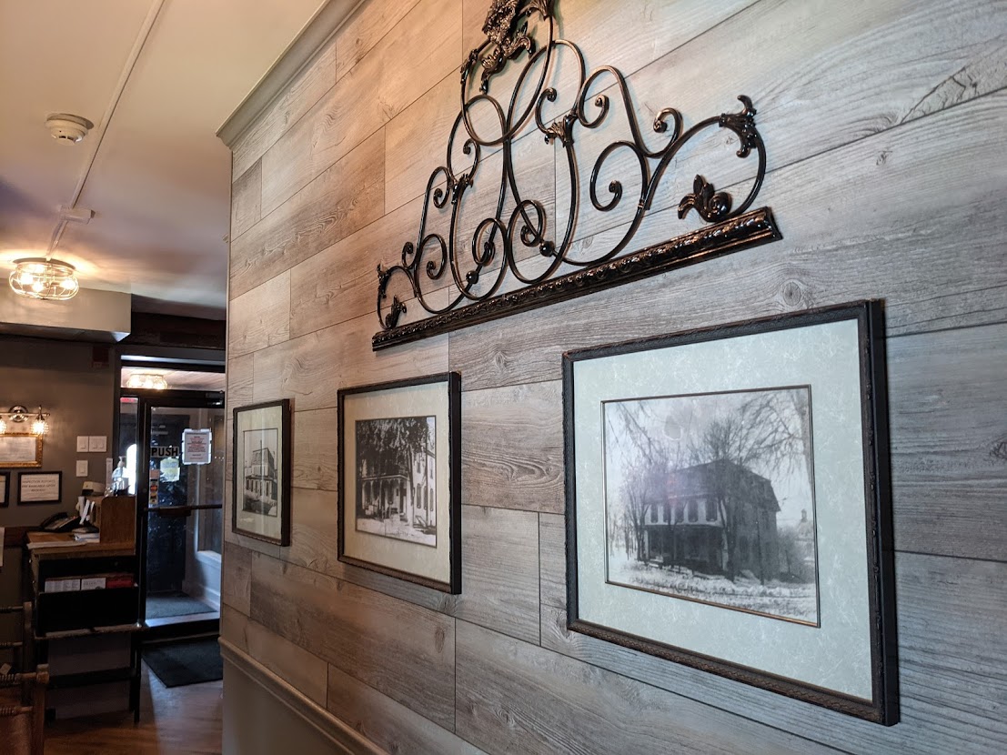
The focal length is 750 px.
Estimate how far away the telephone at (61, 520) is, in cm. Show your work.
Edge pixels: (39, 526), (79, 521)
Actual size across the line of sight ≈ 29.5 cm
Size in the image = √((79 − 39)² + (526 − 521)²) = 40 px
Depth = focal length × actual size / size in the image = 750 × 29.5 / 40 = 553.1 cm
